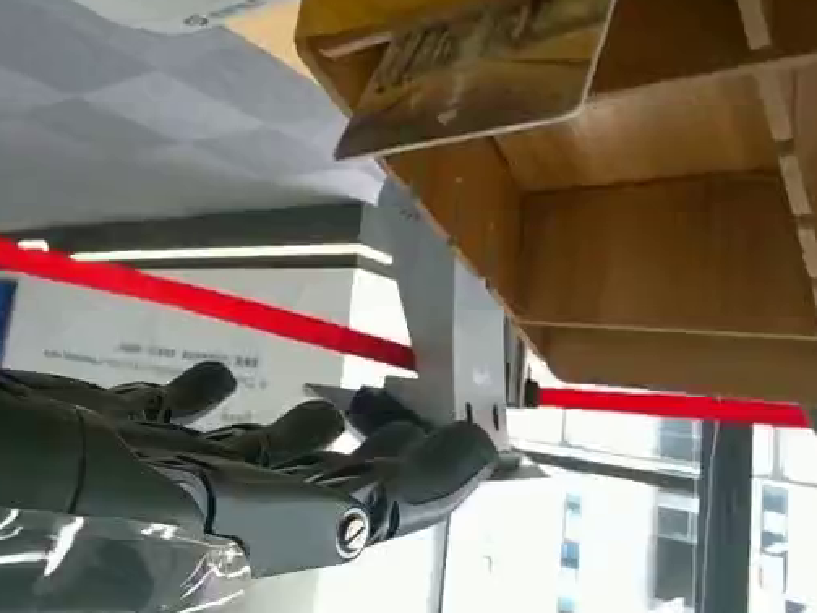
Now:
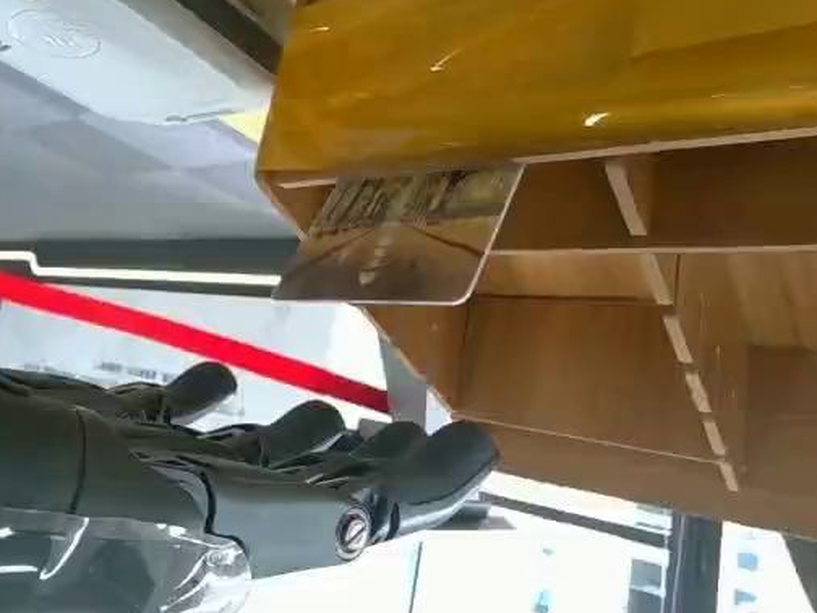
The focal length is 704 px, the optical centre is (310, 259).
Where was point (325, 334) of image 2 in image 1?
[346, 296]
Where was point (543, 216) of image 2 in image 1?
[633, 51]
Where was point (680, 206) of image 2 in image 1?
[808, 9]
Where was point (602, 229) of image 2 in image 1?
[708, 54]
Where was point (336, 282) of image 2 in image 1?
[411, 127]
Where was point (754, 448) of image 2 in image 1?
out of view
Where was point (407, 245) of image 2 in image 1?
[492, 76]
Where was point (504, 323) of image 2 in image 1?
[566, 218]
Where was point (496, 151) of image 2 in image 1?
out of view
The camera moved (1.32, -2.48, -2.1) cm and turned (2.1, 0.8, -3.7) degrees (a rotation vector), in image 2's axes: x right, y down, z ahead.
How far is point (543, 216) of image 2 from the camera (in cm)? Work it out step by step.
Same point in image 1: (633, 51)
Lens distortion: small
With the camera's turn undone = (633, 51) rotated by (-2.1, -0.8, 3.7) degrees = (630, 100)
Parallax in y = 100 − 216 = -116 px
Pixels from centre = 100 − 259 = -159 px
Depth = (focal length × move down − pixels from centre × move ahead) / parallax = (704 × (-2.48) − (-159) × (-2.1)) / (-116) = (-1745.92 − 333.9) / (-116) = -2079.82 / (-116) = 17.9 cm
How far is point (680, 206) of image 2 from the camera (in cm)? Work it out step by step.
Same point in image 1: (808, 9)
Lens distortion: small
With the camera's turn undone = (808, 9) rotated by (-2.1, -0.8, 3.7) degrees = (802, 71)
Parallax in y = 71 − 206 = -135 px
Pixels from centre = 71 − 259 = -188 px
Depth = (focal length × move down − pixels from centre × move ahead) / parallax = (704 × (-2.48) − (-188) × (-2.1)) / (-135) = (-1745.92 − 394.8) / (-135) = -2140.72 / (-135) = 15.9 cm
